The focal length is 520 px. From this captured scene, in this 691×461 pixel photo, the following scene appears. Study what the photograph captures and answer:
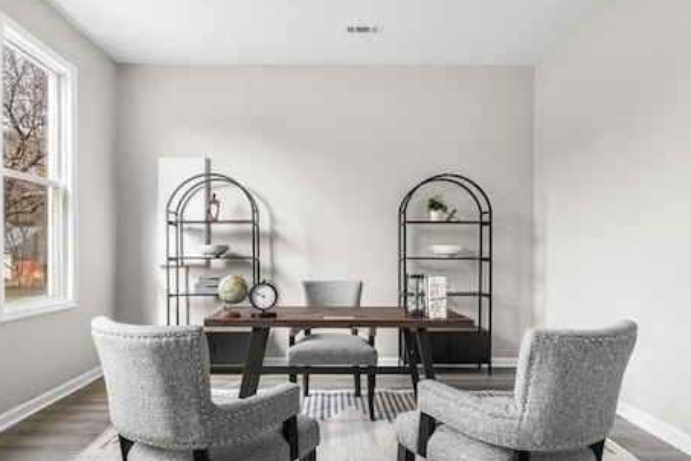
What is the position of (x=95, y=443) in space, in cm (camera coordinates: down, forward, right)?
(117, 275, -137)

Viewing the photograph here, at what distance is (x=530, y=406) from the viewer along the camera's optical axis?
146cm

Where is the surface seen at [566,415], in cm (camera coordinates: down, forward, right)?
(52, 148, 62)

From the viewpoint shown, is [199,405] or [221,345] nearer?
[199,405]

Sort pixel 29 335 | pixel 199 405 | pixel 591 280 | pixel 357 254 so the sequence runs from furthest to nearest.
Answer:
pixel 357 254 > pixel 591 280 > pixel 29 335 > pixel 199 405

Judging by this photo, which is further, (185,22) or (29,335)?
(185,22)

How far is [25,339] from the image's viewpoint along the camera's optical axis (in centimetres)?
322

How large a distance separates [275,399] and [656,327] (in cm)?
250

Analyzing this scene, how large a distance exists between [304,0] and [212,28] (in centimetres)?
85

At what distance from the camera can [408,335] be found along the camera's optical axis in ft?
10.7

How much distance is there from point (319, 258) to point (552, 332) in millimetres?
3428

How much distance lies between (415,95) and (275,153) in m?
1.39

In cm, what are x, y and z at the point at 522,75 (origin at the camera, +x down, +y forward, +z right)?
(-141, 494, 161)

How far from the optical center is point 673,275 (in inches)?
116

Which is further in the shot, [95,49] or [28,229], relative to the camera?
[95,49]

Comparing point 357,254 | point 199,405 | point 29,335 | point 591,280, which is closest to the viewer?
point 199,405

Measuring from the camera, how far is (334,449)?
2.67m

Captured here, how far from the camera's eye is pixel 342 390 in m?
3.78

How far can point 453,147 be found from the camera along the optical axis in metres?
4.88

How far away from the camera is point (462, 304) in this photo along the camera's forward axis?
4837mm

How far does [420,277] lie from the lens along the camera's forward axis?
303 centimetres

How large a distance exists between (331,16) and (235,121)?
1.42 m

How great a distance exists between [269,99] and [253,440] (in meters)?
3.72
